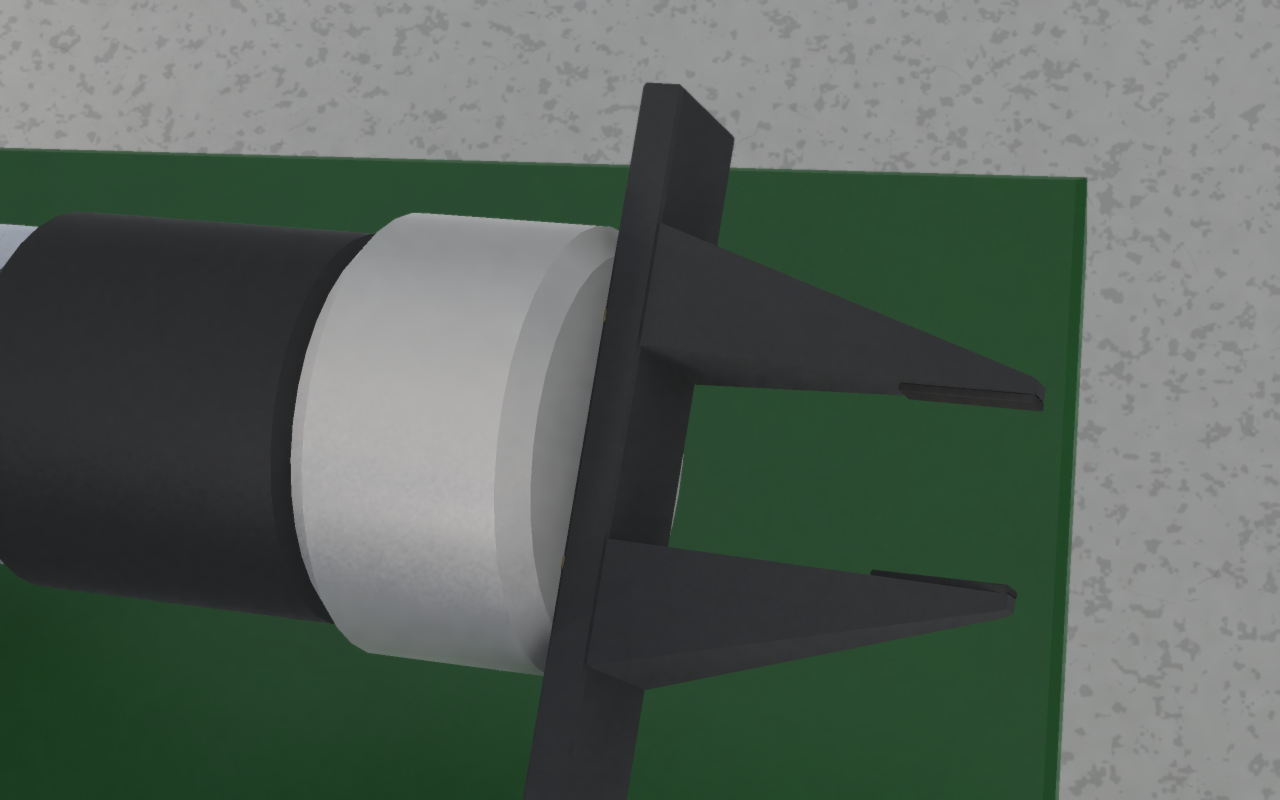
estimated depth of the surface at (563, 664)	401 millimetres.
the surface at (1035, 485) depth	531 millimetres.
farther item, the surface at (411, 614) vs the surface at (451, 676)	The surface at (451, 676).
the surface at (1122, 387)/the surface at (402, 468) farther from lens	The surface at (1122, 387).
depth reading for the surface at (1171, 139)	1570 millimetres.
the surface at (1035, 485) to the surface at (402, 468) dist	169 millimetres.
